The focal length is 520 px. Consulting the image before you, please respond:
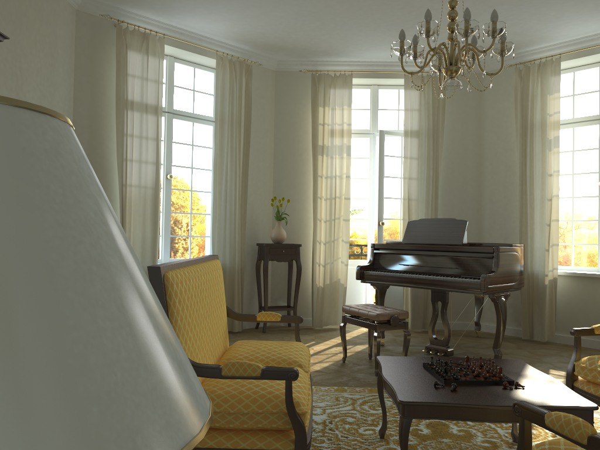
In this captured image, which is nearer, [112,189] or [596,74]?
[112,189]

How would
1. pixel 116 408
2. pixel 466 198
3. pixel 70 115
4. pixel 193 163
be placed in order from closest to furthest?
pixel 116 408, pixel 70 115, pixel 193 163, pixel 466 198

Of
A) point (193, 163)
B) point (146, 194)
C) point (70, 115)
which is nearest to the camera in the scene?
point (70, 115)

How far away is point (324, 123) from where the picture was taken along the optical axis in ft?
22.8

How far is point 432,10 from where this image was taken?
5427mm

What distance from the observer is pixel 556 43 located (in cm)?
626

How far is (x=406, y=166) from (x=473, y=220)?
1.18 metres

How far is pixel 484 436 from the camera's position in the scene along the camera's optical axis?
3200mm

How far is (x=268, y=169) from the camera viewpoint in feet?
23.2

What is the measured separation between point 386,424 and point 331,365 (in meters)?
1.83

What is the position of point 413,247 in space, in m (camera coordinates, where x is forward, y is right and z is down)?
(5.48, 1.19, 0.24)

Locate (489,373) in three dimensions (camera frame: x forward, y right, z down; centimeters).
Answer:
(275, 100, 79)

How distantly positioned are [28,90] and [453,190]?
517cm

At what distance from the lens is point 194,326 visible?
2359 millimetres

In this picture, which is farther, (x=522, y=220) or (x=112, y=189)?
(x=522, y=220)

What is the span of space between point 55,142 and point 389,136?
714cm

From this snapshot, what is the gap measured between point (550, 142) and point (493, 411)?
4749 mm

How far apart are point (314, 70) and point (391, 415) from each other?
196 inches

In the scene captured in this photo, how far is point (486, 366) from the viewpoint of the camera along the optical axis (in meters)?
2.85

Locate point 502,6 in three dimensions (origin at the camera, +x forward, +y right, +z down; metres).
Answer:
(5.30, 2.06, -2.23)

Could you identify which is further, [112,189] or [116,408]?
[112,189]

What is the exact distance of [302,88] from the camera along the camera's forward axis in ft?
23.4

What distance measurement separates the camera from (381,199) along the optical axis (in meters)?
7.07
